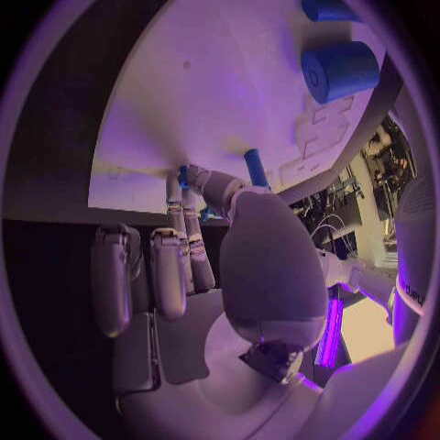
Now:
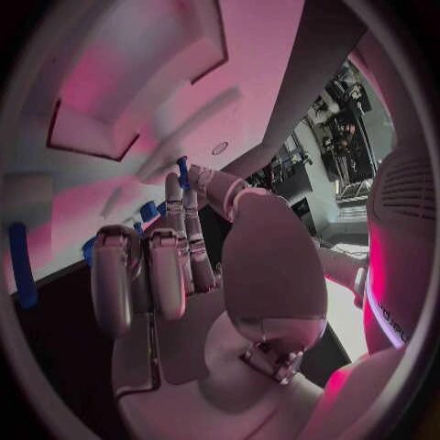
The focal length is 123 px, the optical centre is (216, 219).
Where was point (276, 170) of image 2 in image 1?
[330, 198]
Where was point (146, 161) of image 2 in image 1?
[290, 163]
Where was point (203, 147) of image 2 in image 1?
[310, 165]
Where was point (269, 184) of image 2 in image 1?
[323, 209]
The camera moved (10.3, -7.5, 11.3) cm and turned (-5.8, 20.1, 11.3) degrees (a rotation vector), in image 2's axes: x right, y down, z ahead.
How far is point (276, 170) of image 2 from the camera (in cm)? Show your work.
In image 1: (330, 198)
Lens distortion: too large to triangulate
Estimated depth ≈ 138.1 cm
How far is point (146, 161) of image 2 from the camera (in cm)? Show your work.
In image 1: (290, 163)
Lens distortion: too large to triangulate
Estimated depth ≈ 9.4 cm
